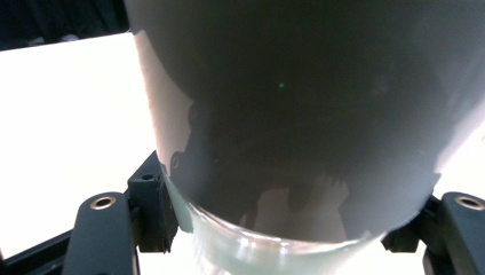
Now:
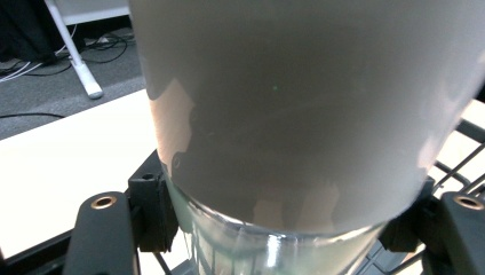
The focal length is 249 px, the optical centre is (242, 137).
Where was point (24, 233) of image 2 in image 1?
[139, 75]
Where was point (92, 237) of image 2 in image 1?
on the gripper
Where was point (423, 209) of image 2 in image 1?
on the gripper
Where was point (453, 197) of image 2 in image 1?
on the gripper
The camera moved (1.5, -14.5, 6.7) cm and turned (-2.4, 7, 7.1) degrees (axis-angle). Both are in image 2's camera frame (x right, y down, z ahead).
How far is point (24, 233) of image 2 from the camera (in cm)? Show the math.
In image 1: (139, 75)
Lens distortion: small
Without the rotation = (139, 75) rotated by (2.4, -7, -7.1) degrees = (92, 76)
Disparity in y = 76 - 233 = -157 px
Pixels from centre = 76 - 137 = -61 px
Depth = (focal length × move down - pixels from centre × move ahead) / disparity = (249 × (-14.5) - (-61) × 6.7) / (-157) = (-3610.5 - (-408.7)) / (-157) = -3201.8 / (-157) = 20.4 cm
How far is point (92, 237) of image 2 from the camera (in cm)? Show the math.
In image 1: it moves with the camera, so can't triangulate
Depth by eye ≈ 5.7 cm
